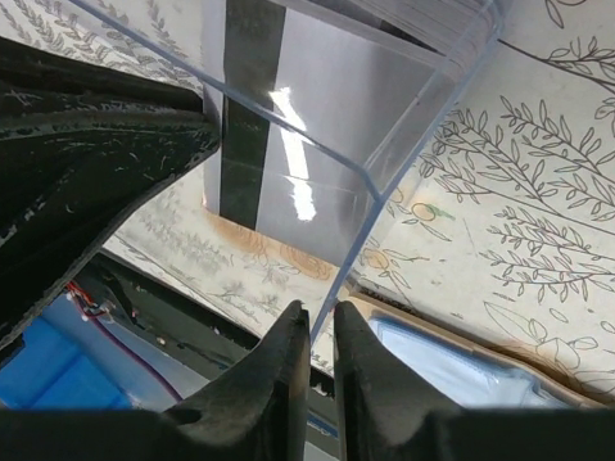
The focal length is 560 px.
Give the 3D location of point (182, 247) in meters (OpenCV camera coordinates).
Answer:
(-0.073, 0.010, 0.328)

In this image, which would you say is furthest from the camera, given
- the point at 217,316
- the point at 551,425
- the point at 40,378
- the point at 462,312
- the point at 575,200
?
the point at 40,378

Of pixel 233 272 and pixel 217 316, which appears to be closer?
pixel 233 272

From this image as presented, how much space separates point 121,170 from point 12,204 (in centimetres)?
2.4

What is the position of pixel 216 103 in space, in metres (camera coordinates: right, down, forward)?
(-0.023, -0.032, 0.141)

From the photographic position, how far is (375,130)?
0.410ft

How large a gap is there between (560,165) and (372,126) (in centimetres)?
5.4

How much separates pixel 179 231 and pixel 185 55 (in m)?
0.136

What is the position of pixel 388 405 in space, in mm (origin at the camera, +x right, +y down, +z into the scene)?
(11, 24, 77)

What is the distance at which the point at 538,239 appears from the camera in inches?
6.49

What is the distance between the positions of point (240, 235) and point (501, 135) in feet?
0.511

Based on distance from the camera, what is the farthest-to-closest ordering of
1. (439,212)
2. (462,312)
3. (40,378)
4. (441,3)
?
(40,378) → (462,312) → (439,212) → (441,3)

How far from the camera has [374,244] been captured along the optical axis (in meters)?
0.216

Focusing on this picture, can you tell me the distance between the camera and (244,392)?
8.4 centimetres

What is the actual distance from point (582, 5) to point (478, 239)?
83 millimetres

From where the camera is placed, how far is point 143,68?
0.220 metres

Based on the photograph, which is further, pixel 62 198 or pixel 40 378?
pixel 40 378

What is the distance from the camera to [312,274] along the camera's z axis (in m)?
0.261

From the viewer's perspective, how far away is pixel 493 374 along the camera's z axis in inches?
8.54

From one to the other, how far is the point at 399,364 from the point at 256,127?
0.236ft

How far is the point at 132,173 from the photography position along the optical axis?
13.2 centimetres

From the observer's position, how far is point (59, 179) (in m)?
0.119

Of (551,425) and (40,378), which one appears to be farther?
(40,378)
